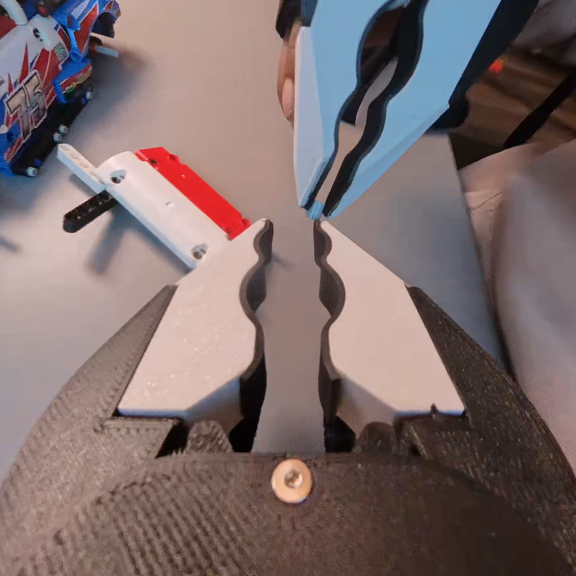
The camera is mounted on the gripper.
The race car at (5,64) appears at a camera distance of 17.0 cm.
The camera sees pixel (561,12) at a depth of 22.2 cm.
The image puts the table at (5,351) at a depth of 15.5 cm.
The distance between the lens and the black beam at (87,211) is 17.4 cm.
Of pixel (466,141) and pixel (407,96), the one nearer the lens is pixel (407,96).
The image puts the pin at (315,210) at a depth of 14.0 cm.
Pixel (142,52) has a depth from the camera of 26.9 cm.
